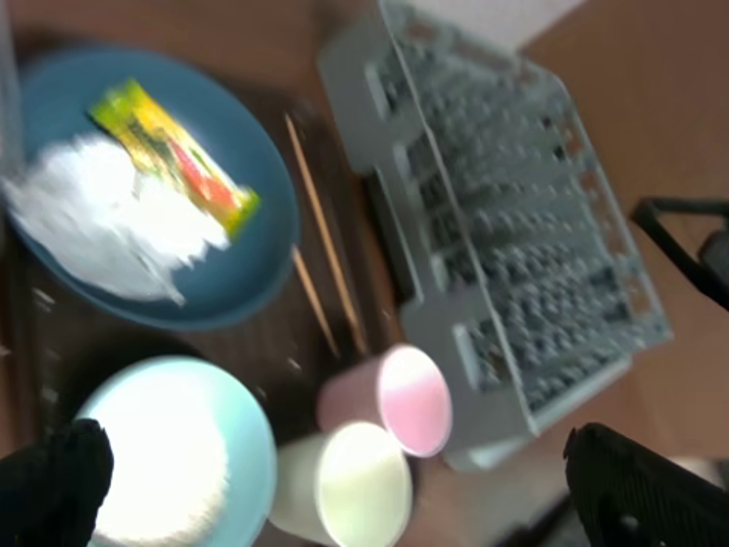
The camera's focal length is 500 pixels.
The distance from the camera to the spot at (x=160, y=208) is 329 millimeters.
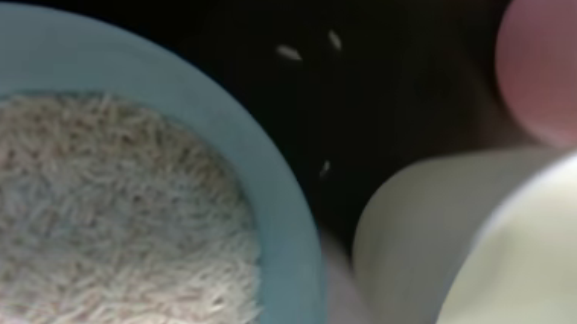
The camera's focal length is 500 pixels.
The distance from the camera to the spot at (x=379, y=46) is 151 millimeters.
